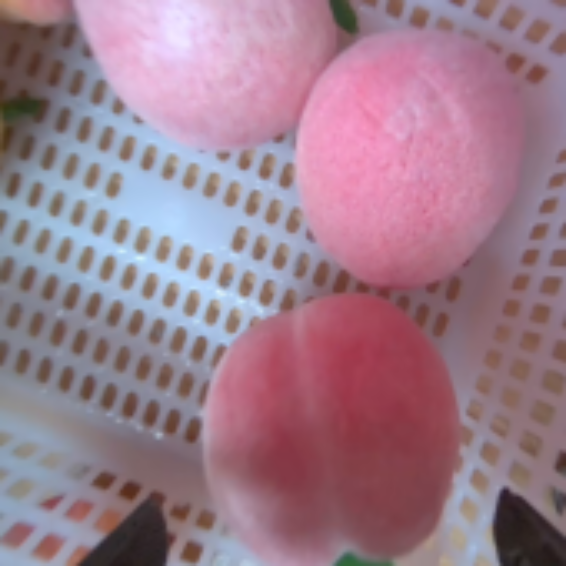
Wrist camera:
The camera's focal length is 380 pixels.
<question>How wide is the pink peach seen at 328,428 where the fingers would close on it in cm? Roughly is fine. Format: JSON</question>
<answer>{"answer_cm": 7}</answer>
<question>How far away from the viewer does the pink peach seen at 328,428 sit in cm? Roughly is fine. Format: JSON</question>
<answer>{"answer_cm": 10}</answer>
